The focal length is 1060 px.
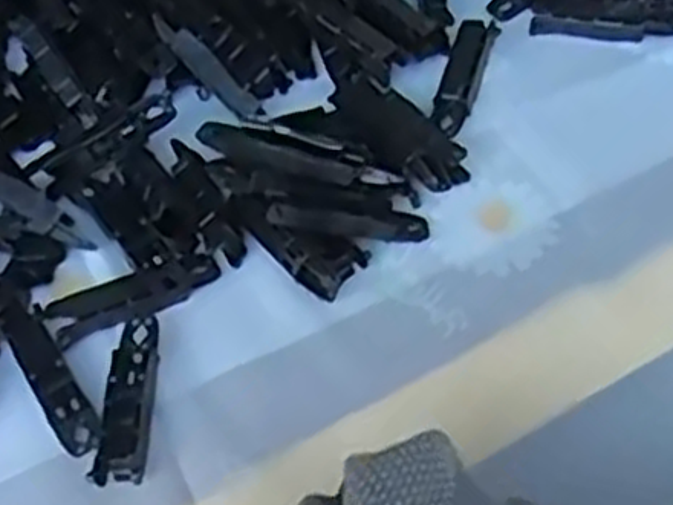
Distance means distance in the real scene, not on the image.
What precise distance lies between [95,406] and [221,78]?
0.503 feet

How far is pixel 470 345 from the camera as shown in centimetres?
38.8

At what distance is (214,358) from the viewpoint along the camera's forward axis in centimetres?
38.9

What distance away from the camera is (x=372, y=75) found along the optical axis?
45.4 centimetres

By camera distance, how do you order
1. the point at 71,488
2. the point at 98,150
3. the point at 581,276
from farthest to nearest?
the point at 98,150, the point at 581,276, the point at 71,488

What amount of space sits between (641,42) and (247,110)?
178mm

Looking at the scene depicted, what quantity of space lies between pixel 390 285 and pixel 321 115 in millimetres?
84

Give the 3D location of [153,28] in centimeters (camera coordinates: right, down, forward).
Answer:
(-7.9, -9.7, 46.0)

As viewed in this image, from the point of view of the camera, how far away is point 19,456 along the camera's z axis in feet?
1.213

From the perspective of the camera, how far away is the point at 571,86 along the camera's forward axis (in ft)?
1.491

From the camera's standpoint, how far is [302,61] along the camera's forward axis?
18.67 inches

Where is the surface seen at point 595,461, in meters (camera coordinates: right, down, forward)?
(0.092, 0.074, 0.372)

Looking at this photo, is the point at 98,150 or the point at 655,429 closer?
the point at 655,429

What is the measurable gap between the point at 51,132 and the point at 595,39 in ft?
0.797

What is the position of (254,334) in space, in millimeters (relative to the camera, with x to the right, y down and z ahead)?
(-30, 30, 396)

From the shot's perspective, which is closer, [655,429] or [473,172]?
[655,429]

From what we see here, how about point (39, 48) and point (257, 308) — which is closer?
point (257, 308)

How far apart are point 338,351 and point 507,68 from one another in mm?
155

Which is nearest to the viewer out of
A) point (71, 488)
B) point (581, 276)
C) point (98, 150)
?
point (71, 488)

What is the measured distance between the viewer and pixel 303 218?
0.403 metres

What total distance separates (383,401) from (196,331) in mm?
75

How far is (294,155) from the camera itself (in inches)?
15.68

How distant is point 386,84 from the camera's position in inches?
17.90
